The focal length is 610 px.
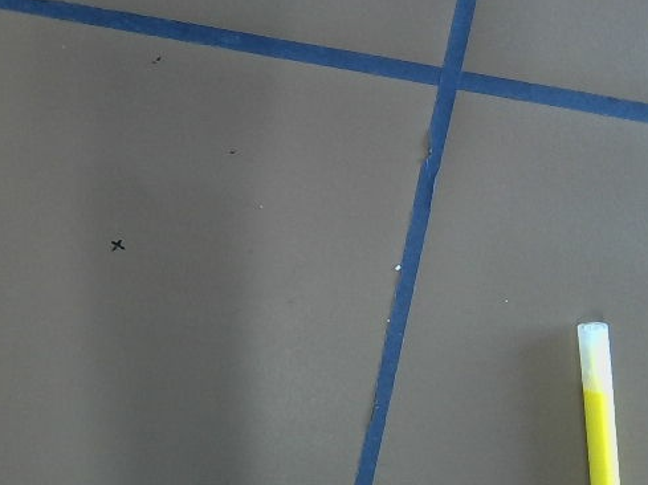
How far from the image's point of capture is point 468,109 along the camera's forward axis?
1.100 ft

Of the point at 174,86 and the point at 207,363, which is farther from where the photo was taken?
the point at 207,363

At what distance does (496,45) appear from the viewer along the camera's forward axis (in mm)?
330

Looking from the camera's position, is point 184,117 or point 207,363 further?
point 207,363

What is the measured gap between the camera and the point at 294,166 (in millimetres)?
338

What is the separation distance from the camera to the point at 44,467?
364 mm

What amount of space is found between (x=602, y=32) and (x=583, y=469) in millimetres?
247

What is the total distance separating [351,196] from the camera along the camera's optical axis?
34.2 centimetres

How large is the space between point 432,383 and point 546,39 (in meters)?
0.200

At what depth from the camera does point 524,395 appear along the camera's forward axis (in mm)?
362

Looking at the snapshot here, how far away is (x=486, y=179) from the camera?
34.2 cm

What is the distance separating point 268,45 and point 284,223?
98 millimetres

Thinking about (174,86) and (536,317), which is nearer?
(174,86)

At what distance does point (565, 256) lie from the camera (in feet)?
1.147

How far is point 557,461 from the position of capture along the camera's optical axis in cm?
36.9

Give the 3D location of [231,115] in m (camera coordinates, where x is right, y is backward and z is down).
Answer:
(-0.051, -0.333, -0.070)

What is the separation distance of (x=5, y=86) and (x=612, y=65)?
0.331 meters

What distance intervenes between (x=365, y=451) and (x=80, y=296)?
7.43 inches

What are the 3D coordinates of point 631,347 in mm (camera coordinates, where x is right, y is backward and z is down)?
(173, -359, 59)

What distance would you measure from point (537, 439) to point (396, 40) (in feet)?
0.789

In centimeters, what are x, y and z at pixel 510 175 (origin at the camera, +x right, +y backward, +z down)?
(10.2, -34.2, -3.7)
